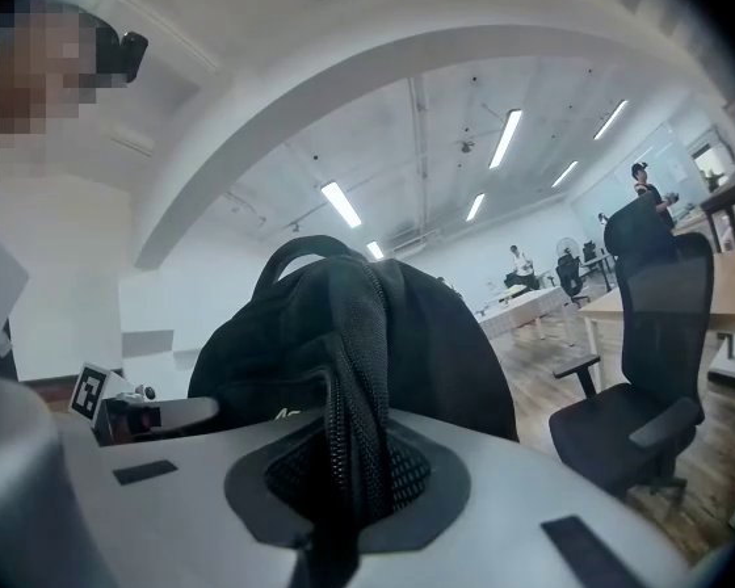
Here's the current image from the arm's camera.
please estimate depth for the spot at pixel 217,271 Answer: 208.1 centimeters from the camera.
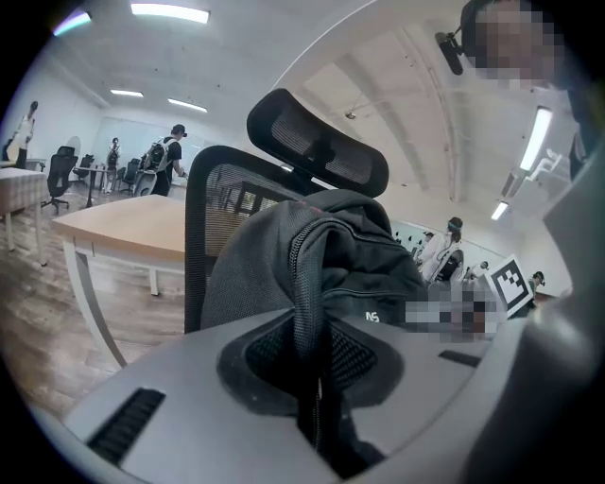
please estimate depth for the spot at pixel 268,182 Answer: 32.0 centimeters from the camera.
